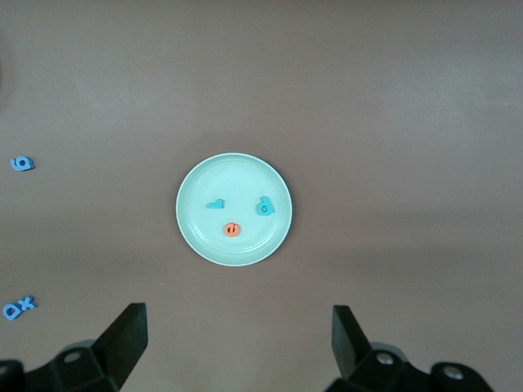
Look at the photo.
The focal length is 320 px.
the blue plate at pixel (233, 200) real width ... 19.9 centimetres
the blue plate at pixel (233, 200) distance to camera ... 55.8 centimetres
